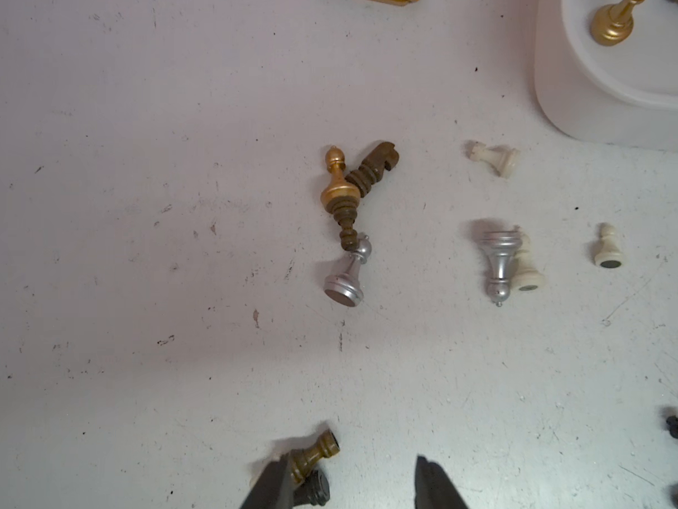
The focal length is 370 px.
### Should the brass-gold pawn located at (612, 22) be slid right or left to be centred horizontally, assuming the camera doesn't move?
left

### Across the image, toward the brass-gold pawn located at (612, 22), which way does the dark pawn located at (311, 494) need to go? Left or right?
right

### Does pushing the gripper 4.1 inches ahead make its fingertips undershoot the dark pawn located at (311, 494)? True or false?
false

